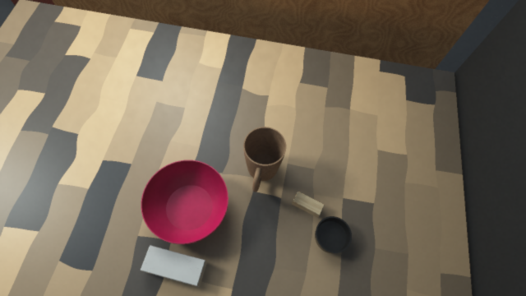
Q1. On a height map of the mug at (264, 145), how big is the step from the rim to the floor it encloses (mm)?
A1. 93 mm

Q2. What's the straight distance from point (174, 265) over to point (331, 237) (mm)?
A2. 268 mm

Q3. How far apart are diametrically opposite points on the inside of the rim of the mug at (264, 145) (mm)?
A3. 68 mm

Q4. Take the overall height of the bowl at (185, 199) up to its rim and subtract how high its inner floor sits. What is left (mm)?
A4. 47 mm

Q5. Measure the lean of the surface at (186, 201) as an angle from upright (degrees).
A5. 90 deg

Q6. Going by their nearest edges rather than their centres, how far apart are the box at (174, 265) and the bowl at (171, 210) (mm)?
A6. 13 mm

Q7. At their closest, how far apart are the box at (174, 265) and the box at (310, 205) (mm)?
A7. 179 mm

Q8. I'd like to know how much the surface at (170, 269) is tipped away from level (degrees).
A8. 0 deg

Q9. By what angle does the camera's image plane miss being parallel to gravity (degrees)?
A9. 65 deg

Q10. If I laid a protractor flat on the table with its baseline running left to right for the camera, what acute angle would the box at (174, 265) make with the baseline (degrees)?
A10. 14 deg

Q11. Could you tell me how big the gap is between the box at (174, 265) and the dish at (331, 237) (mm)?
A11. 188 mm

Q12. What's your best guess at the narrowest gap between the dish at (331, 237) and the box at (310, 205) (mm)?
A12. 9 mm

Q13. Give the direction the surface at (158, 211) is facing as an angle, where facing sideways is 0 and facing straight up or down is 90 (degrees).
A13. 48 deg

